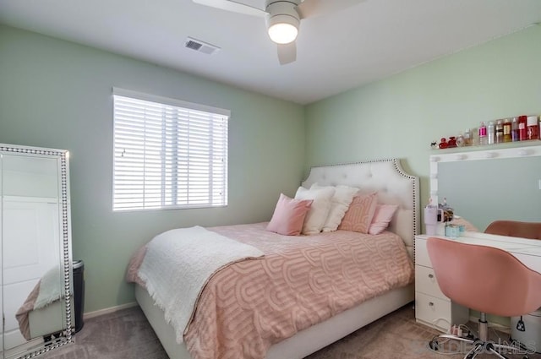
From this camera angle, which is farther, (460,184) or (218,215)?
(218,215)

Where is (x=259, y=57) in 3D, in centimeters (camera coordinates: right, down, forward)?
(-10, -118, 249)

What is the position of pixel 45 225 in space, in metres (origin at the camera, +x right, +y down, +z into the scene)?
(-1.71, 0.35, 1.96)

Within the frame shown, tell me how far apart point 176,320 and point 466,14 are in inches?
110

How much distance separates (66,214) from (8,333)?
0.83 metres

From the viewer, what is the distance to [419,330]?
2066 millimetres

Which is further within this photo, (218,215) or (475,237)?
(218,215)

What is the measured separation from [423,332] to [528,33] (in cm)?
250

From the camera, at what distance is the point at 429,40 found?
2.22 metres

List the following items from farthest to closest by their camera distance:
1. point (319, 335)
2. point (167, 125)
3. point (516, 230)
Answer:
point (167, 125)
point (516, 230)
point (319, 335)

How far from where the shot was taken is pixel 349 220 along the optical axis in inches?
103

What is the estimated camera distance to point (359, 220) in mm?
2566

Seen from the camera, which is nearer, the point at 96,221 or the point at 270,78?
the point at 96,221

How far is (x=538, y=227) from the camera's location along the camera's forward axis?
6.38ft

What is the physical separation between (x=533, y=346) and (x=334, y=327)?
1.40 meters

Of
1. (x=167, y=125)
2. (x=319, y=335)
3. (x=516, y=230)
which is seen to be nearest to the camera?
(x=319, y=335)

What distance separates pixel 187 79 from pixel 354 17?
1822 millimetres

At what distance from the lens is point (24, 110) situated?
2084 millimetres

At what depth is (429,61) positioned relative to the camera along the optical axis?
8.46 feet

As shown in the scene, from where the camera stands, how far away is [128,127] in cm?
252

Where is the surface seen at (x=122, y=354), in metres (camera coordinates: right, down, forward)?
(-1.02, 1.20, 1.77)

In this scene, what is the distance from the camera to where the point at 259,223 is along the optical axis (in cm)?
320

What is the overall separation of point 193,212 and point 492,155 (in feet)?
9.41
